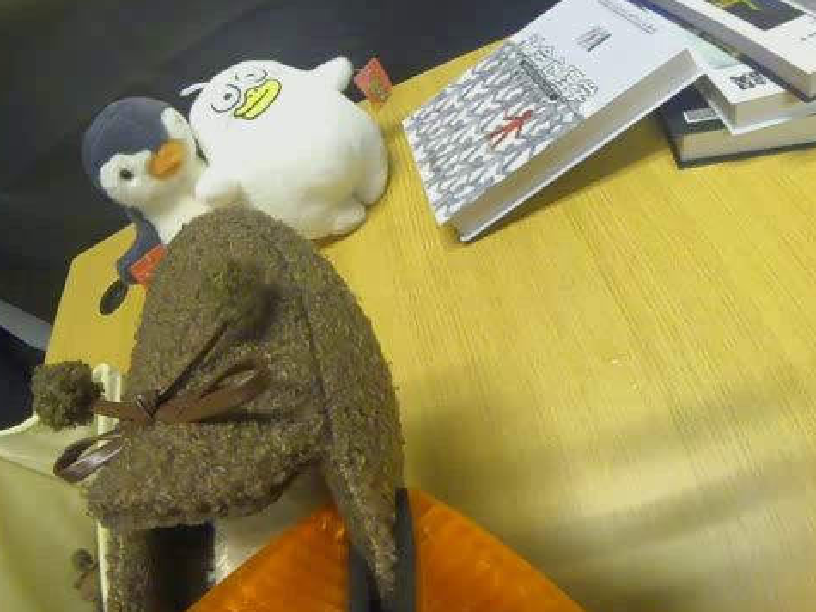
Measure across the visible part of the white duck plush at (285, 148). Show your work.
True span ≈ 16.1 cm
Edge pixels: (206, 158), (382, 137)
Apparent span = √((382 - 206)² + (158 - 137)²) = 177 px
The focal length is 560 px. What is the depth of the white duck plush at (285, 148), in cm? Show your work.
Depth = focal length · true span / apparent span = 560 · 16.1 / 177 = 50.9 cm
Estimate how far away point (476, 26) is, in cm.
70.3
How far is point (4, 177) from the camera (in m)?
0.760
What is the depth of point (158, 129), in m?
0.442
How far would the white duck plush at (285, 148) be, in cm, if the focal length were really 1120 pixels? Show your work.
Depth = focal length · true span / apparent span = 1120 · 16.1 / 177 = 101.9 cm
